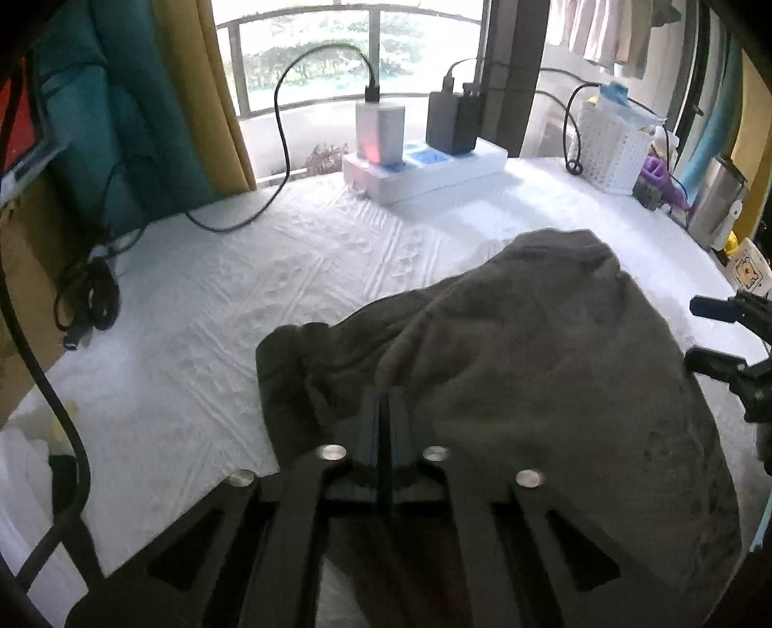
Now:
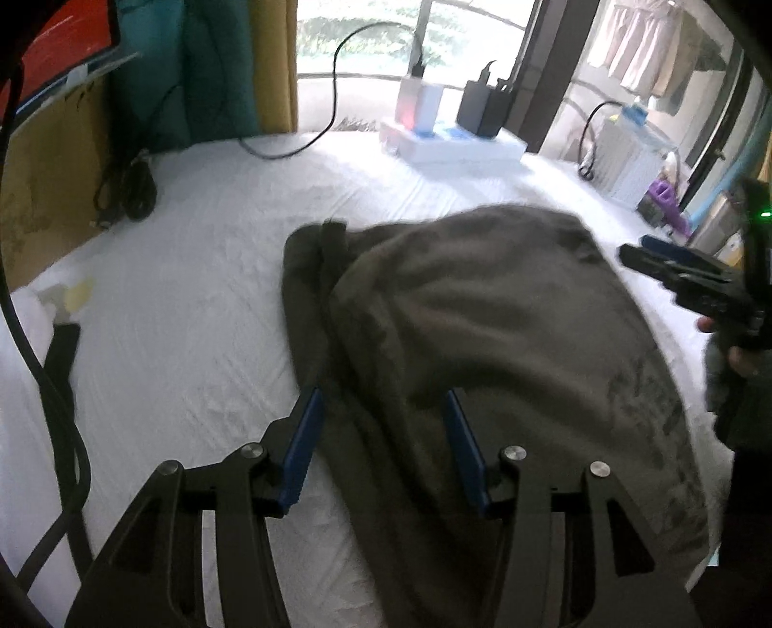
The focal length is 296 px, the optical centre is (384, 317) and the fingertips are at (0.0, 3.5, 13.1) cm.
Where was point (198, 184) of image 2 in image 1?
[155, 280]
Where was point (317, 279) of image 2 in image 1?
[306, 399]
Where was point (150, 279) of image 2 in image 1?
[128, 405]
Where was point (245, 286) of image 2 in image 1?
[222, 409]
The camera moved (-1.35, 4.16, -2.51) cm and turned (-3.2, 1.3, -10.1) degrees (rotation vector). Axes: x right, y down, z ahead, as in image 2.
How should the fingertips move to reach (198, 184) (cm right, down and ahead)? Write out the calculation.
In image 1: (155, 280)
Lens distortion: too large to triangulate
Estimated depth: about 20.2 cm
Right of the camera: about -16.3 cm
Down from the camera: about -11.6 cm
From the fingertips = (right, down, depth) - fingertips = (-16.3, -11.6, 20.2) - (0.0, 3.5, 13.1) = (-16.3, -15.1, 7.1) cm
Would closing now pinch that exact spot? no
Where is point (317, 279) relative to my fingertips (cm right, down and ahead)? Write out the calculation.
In image 1: (306, 399)
Lens distortion: small
Corrected for the turn = (306, 399) rotated by (3.2, -1.3, 10.1) degrees = (288, 367)
Disparity in y = 367 - 279 = 88 px
Pixels from centre = 367 - 317 = 50 px
Depth = (focal length * move down - pixels from centre * move ahead) / disparity = (296 * 4.16 - 50 * (-2.51)) / 88 = (1231.36 - (-125.5)) / 88 = 1356.86 / 88 = 15.4 cm
Right of the camera = (x - centre x) * depth / focal length = (317 - 384) * 15.4 / 296 = -3.5 cm
Down from the camera = (y - centre y) * depth / focal length = (279 - 317) * 15.4 / 296 = -2.0 cm
From the fingertips = (right, down, depth) - fingertips = (-3.5, -2.0, 15.4) - (0.0, 3.5, 13.1) = (-3.5, -5.5, 2.3) cm
Would closing now pinch that exact spot? no
